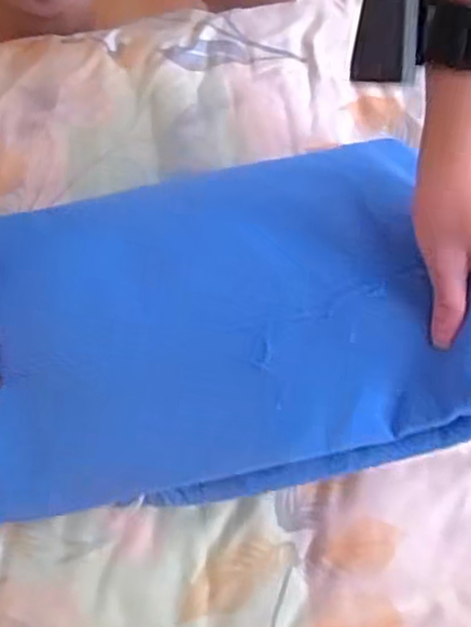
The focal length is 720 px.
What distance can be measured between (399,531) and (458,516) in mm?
45

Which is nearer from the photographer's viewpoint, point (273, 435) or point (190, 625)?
point (273, 435)

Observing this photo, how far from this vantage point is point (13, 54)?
0.641m

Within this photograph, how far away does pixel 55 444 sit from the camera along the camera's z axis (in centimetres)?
49.9

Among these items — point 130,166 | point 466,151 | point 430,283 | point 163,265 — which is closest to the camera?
point 466,151

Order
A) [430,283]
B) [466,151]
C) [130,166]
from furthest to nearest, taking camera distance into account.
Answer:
[130,166] > [430,283] > [466,151]

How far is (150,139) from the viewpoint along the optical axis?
61.7 centimetres

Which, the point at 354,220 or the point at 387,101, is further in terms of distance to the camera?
the point at 387,101

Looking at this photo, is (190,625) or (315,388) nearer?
(315,388)

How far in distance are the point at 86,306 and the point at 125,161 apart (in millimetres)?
155

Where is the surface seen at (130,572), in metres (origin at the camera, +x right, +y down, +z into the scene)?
(-0.074, 0.180, 0.520)

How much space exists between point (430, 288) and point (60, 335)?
0.258 metres

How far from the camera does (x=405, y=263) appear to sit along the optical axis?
0.465 m

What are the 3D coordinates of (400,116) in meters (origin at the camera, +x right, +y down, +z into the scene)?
(0.145, -0.174, 0.631)

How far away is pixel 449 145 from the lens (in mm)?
414

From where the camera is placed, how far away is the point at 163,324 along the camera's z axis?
1.657 feet

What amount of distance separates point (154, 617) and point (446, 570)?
0.206m

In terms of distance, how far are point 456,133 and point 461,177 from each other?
25 millimetres

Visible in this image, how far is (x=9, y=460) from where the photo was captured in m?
0.499

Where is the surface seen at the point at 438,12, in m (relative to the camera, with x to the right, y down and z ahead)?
(0.111, -0.165, 0.386)

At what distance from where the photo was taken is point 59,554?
20.34 inches

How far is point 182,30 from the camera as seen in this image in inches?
25.45

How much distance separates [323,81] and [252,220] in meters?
0.198
